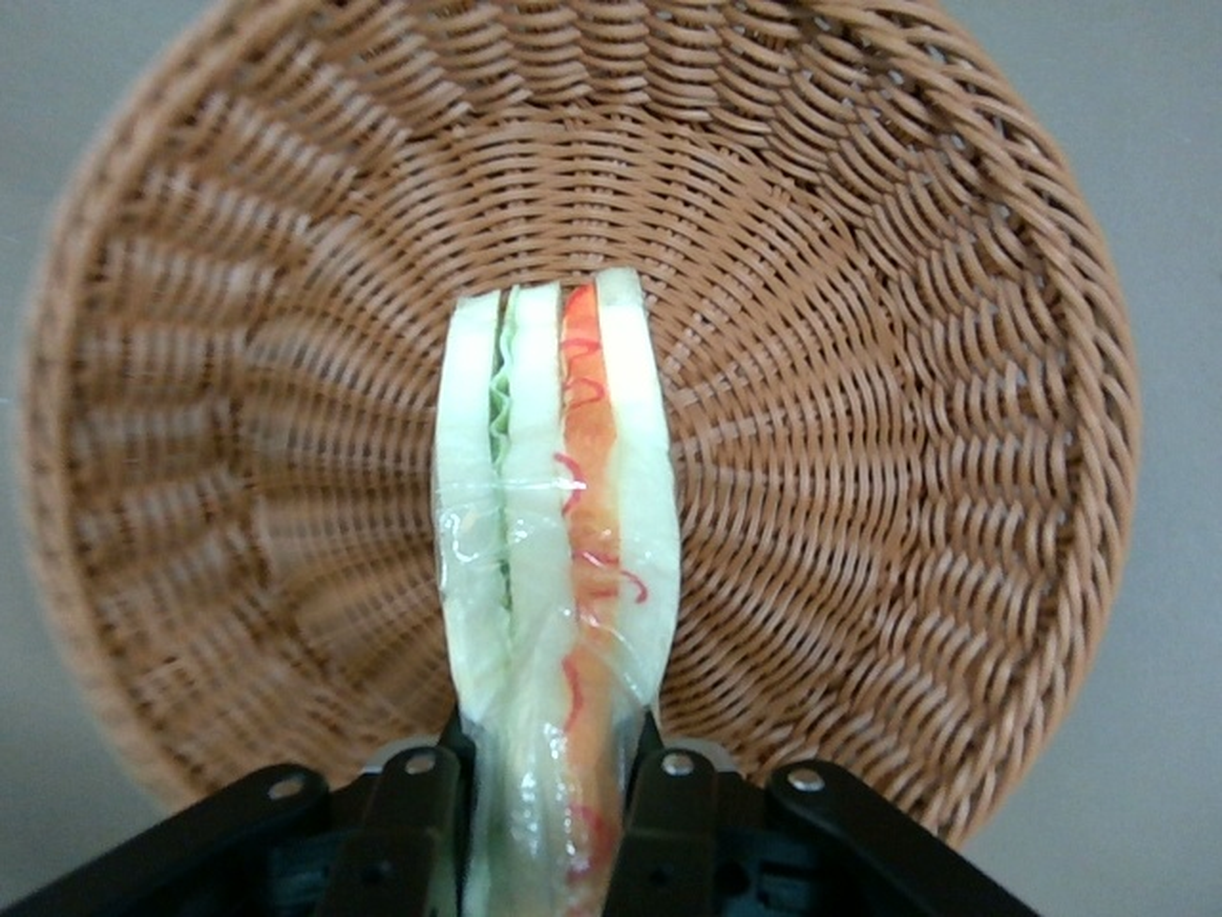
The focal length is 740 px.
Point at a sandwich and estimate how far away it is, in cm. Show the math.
Pixel: (556, 537)
Edge pixels: (442, 604), (678, 587)
Span in the image = √((678 − 442)² + (604 − 587)²) = 237 px
Actual span ≈ 4.6 cm
Depth = focal length × actual span ÷ span in the image = 740 × 4.6 ÷ 237 = 14.4 cm
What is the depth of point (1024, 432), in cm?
20.4
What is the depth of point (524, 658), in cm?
13.5
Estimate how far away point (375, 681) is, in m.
0.245
